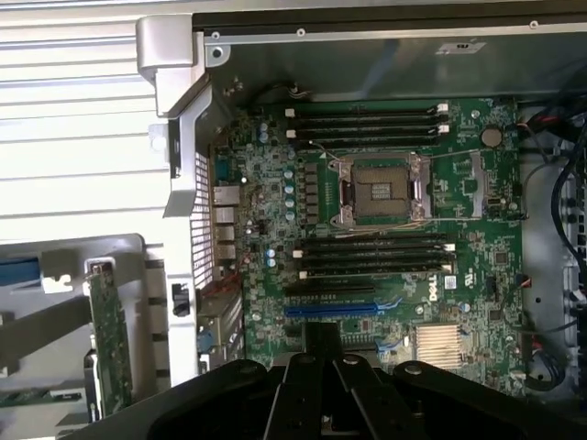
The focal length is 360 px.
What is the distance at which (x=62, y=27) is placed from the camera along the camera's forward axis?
376 mm

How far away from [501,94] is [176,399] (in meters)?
0.392

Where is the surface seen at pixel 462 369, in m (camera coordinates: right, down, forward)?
(0.172, 0.148, 0.363)

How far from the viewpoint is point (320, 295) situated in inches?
14.23

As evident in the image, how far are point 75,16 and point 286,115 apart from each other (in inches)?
9.95

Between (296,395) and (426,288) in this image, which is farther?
(426,288)

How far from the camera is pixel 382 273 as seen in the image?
0.328m

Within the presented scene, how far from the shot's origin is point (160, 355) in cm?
38.5

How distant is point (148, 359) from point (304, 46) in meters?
0.342

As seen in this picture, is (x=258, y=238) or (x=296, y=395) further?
(x=258, y=238)

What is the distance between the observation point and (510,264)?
361 mm

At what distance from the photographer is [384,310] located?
14.23 inches

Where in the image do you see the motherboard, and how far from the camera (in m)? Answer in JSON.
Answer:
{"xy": [385, 257], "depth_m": 0.357}

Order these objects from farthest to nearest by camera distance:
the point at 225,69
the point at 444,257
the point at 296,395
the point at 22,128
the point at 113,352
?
the point at 22,128 > the point at 444,257 > the point at 113,352 > the point at 225,69 > the point at 296,395

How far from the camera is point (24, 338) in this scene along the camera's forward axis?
280 mm

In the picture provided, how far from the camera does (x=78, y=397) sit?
13.90 inches

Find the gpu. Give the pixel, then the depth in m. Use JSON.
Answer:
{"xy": [109, 345], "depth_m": 0.321}

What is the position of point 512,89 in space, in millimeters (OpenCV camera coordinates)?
(210, -129, 342)

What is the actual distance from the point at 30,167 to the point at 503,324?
52.1 cm
